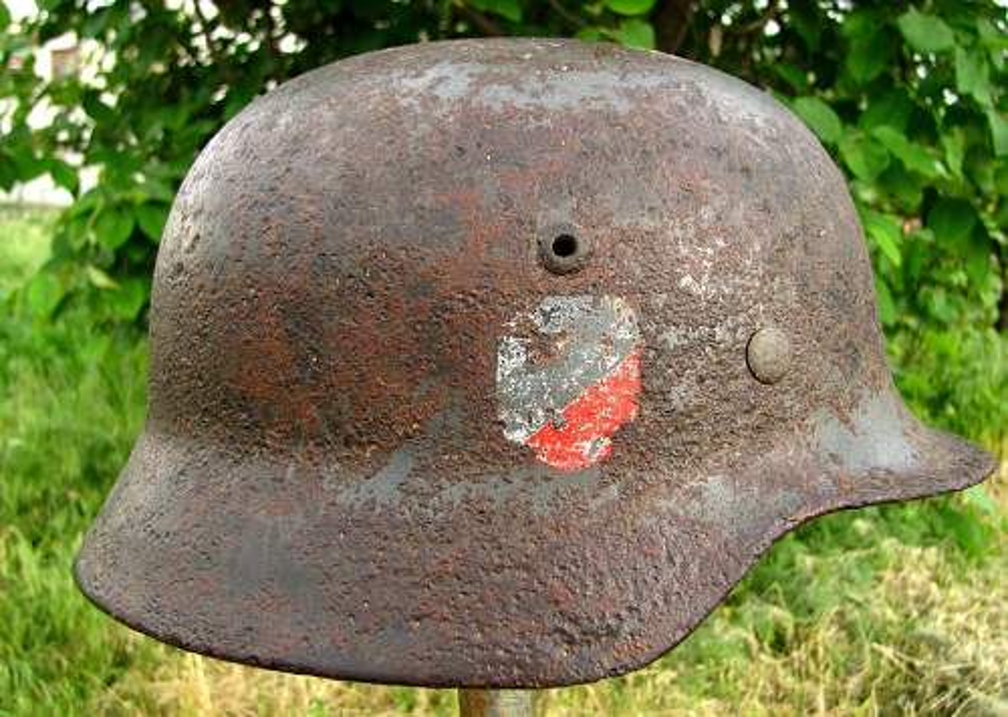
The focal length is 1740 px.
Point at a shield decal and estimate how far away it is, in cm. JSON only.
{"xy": [569, 377], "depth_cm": 49.1}
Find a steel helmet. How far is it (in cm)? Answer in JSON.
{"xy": [496, 371], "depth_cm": 48.8}
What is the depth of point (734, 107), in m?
0.530
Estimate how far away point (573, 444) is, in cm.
49.3
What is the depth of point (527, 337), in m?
0.488
